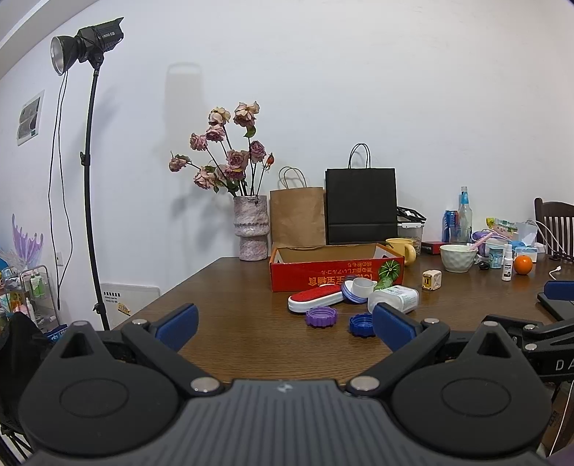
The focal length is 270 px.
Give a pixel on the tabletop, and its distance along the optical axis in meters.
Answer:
(229,301), 0.588 meters

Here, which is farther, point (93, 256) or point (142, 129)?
point (142, 129)

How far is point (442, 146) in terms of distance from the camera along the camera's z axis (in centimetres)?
98.0

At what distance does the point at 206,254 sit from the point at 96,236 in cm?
67.6

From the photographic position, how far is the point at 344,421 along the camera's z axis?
45 millimetres

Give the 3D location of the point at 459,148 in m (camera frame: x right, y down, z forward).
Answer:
(0.743, -0.368, 0.971)

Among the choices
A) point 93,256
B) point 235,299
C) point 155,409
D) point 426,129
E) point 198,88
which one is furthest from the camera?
point 198,88

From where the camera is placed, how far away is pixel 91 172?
116.2 cm

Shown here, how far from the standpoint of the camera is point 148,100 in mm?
1088

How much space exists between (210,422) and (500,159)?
1.405 meters

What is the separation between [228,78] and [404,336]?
122.4cm

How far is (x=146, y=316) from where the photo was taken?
0.491 metres

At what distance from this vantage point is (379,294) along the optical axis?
464mm

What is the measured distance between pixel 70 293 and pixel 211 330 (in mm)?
1483

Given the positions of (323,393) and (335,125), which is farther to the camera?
(335,125)

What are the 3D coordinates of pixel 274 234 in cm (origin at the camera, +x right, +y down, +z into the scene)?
(-4.7, 0.6, 104.7)

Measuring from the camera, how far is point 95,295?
124.4 cm

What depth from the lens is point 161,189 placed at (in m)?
1.130
